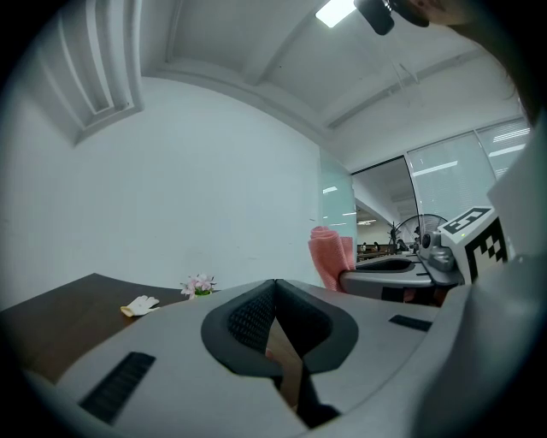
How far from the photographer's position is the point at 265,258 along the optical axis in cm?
109.3

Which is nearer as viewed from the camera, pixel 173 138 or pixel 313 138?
pixel 173 138

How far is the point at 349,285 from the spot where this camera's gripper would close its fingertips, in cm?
7.4

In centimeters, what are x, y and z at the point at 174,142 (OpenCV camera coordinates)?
(-82.4, -60.9, 79.9)

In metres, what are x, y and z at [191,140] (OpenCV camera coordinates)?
(-0.717, -0.645, 0.874)

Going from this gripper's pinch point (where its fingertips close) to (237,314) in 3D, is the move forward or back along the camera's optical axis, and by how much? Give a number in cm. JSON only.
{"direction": "back", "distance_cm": 4.9}

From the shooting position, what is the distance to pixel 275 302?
0.099 metres

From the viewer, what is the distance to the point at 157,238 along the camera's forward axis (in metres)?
0.684

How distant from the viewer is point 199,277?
0.551 meters

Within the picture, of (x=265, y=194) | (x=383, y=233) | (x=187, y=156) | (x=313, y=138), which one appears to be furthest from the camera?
(x=383, y=233)

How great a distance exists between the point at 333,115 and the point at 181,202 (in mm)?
3106

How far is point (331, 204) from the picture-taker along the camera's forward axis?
174.1cm

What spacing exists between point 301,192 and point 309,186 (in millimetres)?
190

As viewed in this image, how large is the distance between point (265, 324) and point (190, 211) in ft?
3.191

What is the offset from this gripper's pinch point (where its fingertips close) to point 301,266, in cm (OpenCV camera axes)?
(24.6, 45.5, 117.6)

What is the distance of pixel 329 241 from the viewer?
0.137 m

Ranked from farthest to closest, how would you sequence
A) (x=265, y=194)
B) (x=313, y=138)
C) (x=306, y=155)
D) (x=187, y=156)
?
1. (x=313, y=138)
2. (x=306, y=155)
3. (x=265, y=194)
4. (x=187, y=156)

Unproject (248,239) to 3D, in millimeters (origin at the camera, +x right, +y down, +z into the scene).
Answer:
(-235, 184, 1042)

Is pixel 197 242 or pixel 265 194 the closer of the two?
pixel 197 242

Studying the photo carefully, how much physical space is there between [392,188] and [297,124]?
3574mm

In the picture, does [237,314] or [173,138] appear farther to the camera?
[173,138]

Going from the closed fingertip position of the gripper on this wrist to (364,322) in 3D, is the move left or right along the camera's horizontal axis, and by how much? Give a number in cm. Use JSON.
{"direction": "right", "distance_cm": 3.2}

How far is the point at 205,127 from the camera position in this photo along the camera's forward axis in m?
0.950

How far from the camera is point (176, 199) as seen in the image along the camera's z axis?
78.5 cm

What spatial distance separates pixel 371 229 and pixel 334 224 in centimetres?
355.6

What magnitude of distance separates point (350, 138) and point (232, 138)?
2.435 m

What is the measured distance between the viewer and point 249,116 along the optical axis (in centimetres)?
123.2
